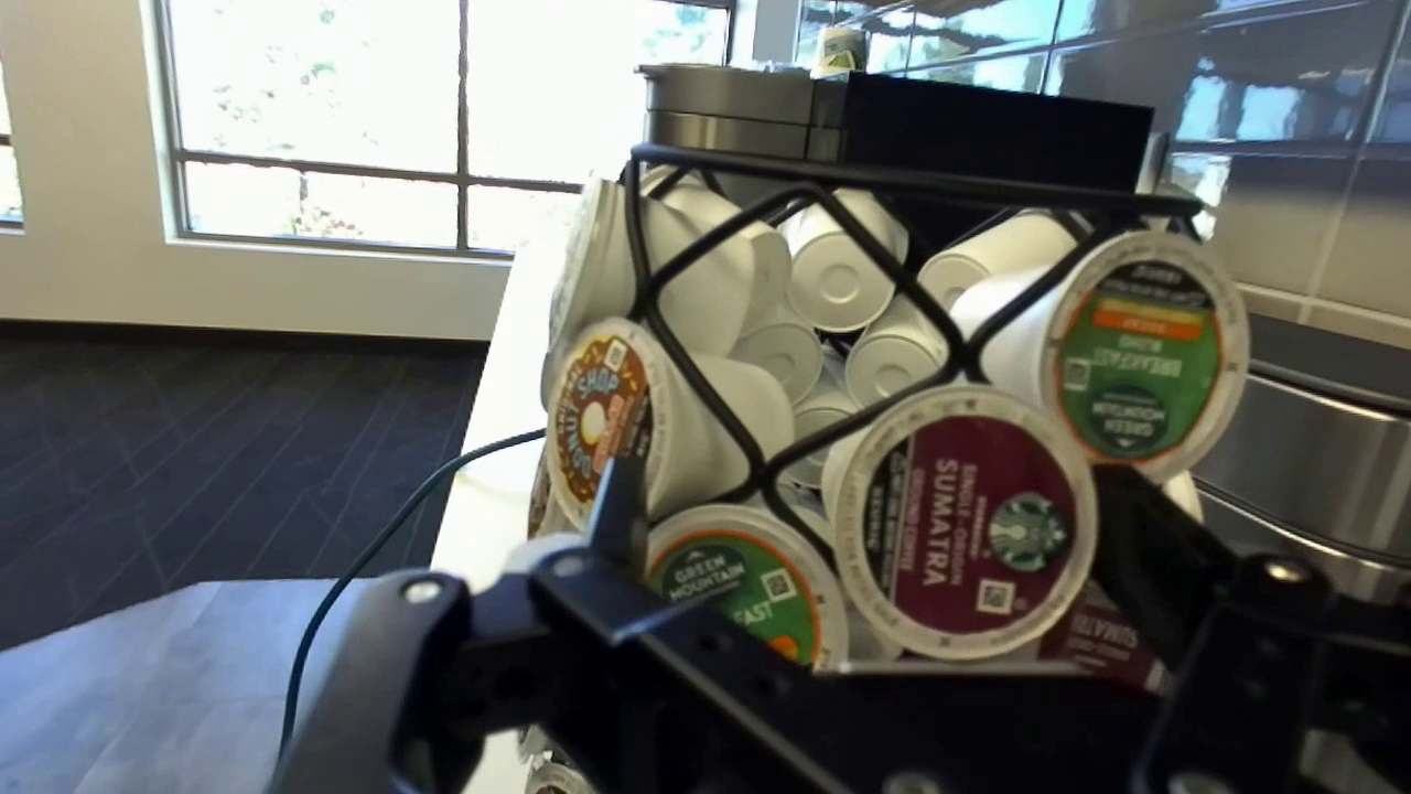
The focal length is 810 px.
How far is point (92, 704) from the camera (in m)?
1.578
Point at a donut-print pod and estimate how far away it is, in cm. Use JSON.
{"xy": [602, 414], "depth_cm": 18.1}
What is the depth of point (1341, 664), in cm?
11.1
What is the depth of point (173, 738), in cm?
150.7
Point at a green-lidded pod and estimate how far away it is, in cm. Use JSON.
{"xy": [721, 578], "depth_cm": 16.4}
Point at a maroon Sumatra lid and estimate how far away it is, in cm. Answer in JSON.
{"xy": [966, 523], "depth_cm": 14.5}
